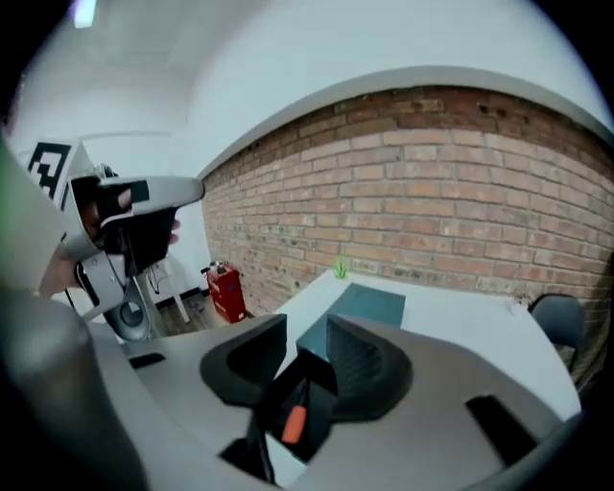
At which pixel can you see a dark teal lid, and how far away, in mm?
(360,308), 275 mm

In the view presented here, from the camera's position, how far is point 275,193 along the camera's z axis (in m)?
0.737

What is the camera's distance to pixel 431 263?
400 mm

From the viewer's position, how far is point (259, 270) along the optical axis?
0.987 m

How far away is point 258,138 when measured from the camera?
2.377ft

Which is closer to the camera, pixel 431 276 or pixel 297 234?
pixel 431 276

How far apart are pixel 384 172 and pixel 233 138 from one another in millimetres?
773

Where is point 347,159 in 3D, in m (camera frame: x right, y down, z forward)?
(0.154, -0.314, 0.491)

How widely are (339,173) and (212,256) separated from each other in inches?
67.03

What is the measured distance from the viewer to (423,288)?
1.359 feet

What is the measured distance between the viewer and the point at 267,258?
899mm

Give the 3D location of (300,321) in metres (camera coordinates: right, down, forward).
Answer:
(-0.016, 0.200, 0.339)

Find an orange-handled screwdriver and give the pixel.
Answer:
(293,420)

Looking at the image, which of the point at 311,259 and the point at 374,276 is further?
the point at 311,259

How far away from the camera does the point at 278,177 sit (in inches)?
27.67

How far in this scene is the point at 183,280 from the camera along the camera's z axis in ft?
4.851

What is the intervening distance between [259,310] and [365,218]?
110.7 centimetres

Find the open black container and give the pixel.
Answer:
(315,379)

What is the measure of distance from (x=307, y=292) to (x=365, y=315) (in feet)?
0.780

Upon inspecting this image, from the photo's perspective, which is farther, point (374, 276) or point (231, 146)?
point (231, 146)
